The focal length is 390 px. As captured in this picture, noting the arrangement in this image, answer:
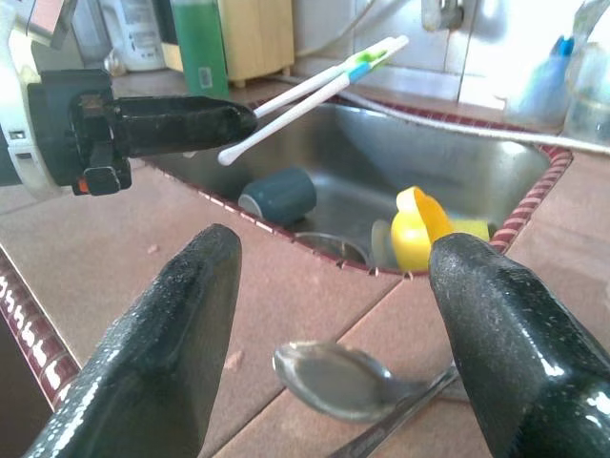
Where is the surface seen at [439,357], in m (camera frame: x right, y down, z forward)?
(0.065, 0.064, 0.184)

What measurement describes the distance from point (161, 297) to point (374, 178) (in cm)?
55.8

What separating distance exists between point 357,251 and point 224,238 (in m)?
0.434

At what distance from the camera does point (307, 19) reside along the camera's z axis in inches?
26.55

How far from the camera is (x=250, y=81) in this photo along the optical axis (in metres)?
0.667

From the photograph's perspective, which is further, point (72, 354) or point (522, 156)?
point (522, 156)

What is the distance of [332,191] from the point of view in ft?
2.082

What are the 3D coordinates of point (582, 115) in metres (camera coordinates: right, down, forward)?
(0.272, -0.106, 0.373)

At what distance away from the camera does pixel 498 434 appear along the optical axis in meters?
0.069

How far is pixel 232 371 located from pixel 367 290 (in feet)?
0.293

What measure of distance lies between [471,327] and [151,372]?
6.0 cm

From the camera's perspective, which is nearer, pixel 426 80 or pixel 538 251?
pixel 538 251

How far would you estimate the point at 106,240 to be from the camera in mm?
282

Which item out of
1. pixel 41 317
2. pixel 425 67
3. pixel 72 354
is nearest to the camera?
pixel 72 354

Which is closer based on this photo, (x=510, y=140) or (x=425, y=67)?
(x=510, y=140)

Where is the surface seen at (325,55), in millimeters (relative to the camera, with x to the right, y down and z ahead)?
(37, -299, 678)

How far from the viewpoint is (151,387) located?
57mm

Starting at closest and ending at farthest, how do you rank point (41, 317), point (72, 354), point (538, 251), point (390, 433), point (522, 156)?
1. point (390, 433)
2. point (72, 354)
3. point (41, 317)
4. point (538, 251)
5. point (522, 156)

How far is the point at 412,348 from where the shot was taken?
0.619 feet

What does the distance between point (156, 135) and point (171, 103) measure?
19 mm

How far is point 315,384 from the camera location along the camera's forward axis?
0.164m

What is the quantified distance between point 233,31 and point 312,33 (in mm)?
168

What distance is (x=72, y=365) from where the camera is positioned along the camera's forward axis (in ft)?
0.617
